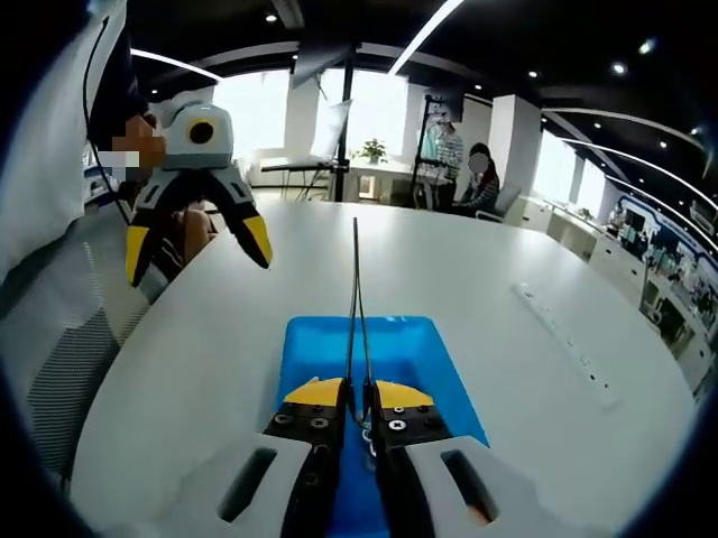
Depth check: which is nearer the camera, the container at pixel x=310, y=349 or the surface at x=297, y=263?
(a) the surface at x=297, y=263
(b) the container at pixel x=310, y=349
b
I need the actual distance from the container at pixel x=310, y=349 to the surface at x=224, y=201, not the on-screen one.
(a) 34 centimeters
(b) 16 centimeters
(c) 75 centimeters
b
What's the depth to the surface at x=229, y=155?
(a) 19 centimeters
(b) 9 centimeters
a
